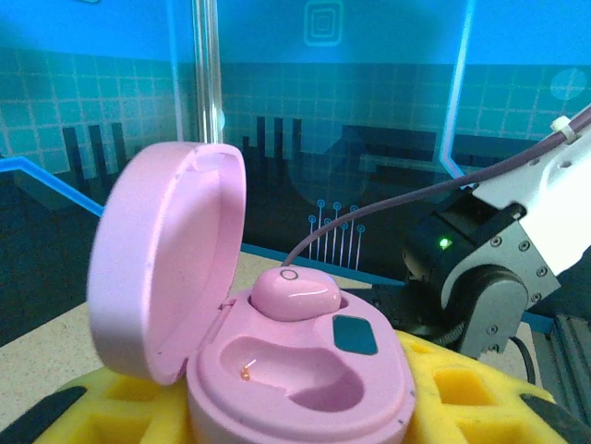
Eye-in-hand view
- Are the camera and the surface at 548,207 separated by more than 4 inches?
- Yes.
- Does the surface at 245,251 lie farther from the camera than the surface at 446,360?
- Yes.
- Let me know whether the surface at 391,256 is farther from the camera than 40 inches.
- No.
